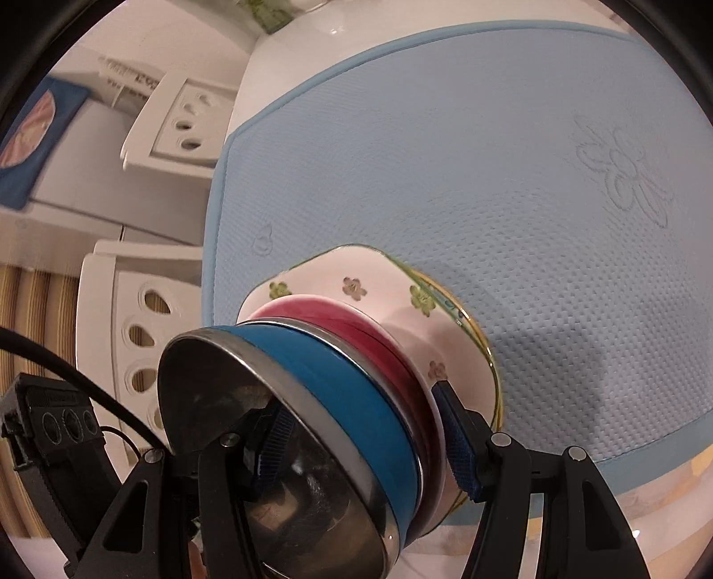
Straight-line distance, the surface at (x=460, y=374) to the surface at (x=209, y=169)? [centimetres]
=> 51.8 centimetres
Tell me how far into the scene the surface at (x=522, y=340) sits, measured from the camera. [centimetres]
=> 15.1 centimetres
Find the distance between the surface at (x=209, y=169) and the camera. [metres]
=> 0.397 metres
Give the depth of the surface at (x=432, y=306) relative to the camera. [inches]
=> 5.3 inches
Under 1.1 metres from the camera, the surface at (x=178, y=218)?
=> yes
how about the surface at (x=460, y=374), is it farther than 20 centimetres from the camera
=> no
